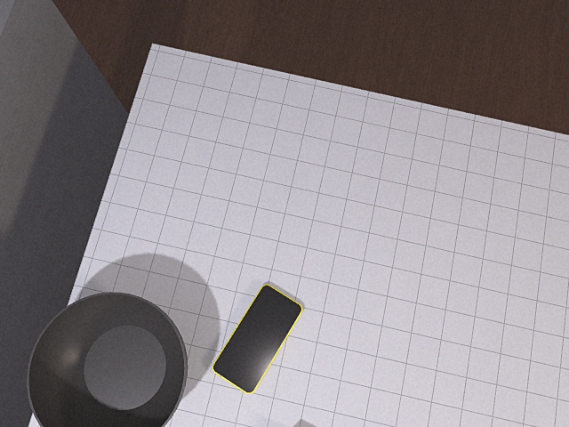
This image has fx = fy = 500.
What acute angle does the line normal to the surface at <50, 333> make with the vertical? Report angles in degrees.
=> 82 deg.
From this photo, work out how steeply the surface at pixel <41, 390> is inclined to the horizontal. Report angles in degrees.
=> 77 deg.
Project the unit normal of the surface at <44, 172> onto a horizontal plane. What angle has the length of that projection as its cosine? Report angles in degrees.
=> 0 deg.
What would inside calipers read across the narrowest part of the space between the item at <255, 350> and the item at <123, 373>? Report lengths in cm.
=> 5 centimeters.
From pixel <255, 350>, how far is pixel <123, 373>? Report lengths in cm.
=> 18 centimeters.
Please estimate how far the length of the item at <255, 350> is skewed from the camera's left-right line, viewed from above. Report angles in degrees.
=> 58 deg.
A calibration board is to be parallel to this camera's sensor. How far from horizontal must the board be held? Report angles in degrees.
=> 13 deg.
